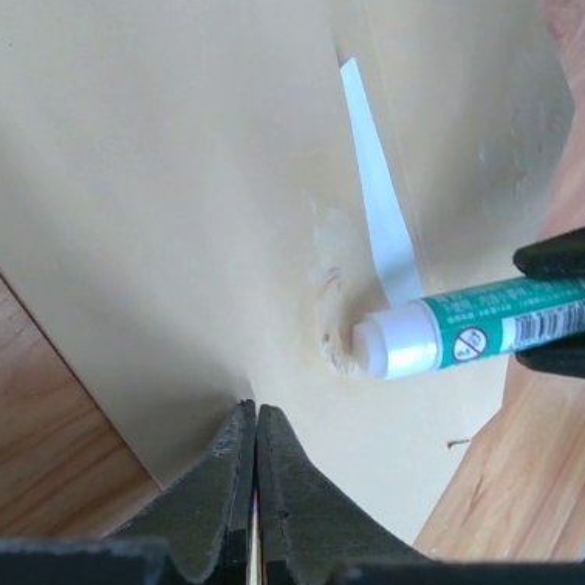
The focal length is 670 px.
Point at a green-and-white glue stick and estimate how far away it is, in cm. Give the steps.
Position in the image: (460, 327)
Edge pixels: (489, 285), (503, 352)
Apparent size = sqrt((503 - 489)^2 + (352 - 285)^2) = 68 px
Physical size: about 1.8 cm
Depth = focal length * physical size / apparent size = 670 * 1.8 / 68 = 17.7 cm
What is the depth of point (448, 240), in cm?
21.4
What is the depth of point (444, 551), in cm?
26.9
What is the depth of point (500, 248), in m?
0.247
